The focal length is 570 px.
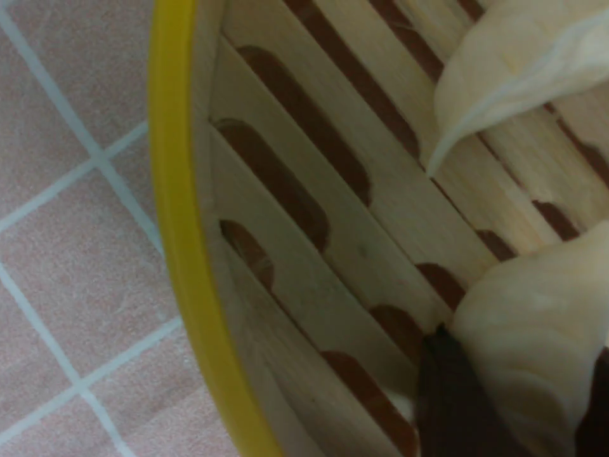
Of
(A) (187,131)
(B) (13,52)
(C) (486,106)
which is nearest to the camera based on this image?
(A) (187,131)

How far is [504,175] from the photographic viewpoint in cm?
12.7

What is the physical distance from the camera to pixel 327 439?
0.128 meters

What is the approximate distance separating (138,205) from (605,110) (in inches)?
4.54

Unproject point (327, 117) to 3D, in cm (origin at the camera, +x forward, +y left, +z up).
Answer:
(12.7, -0.5, 2.4)

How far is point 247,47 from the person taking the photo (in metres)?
0.126

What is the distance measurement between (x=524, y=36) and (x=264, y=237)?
6.3 cm

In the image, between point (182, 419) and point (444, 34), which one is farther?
point (182, 419)

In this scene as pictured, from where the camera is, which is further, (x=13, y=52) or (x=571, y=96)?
(x=13, y=52)

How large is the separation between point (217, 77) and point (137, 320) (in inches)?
2.85

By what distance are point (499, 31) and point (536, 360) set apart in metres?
0.058

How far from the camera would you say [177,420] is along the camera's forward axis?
159 millimetres

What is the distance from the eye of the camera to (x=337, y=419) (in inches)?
5.11

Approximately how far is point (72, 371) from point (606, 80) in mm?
148

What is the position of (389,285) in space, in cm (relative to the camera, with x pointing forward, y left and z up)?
(12.8, -1.9, -1.3)

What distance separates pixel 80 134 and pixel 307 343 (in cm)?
8.6

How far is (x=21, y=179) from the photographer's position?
0.517ft

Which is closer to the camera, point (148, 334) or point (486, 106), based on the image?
point (486, 106)

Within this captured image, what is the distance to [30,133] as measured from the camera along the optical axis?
15.7cm

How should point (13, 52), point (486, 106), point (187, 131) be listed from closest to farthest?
point (187, 131)
point (486, 106)
point (13, 52)

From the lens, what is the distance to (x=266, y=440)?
87mm

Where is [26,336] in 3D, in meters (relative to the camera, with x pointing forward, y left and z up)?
(0.158, 0.078, -0.030)

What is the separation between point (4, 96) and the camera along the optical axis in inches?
6.19
